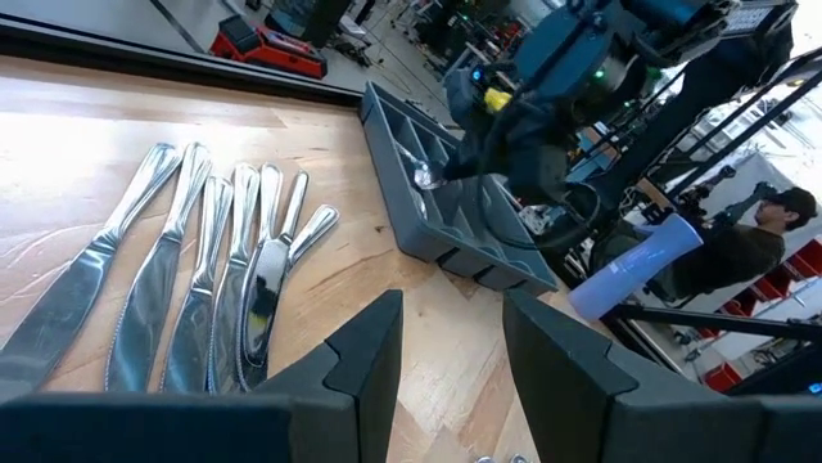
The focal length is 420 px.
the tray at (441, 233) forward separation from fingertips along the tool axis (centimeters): 26.3
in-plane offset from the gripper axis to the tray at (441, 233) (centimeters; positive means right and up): [1.4, -7.3]
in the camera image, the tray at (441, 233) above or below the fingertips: above
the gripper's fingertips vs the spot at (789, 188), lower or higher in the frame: lower
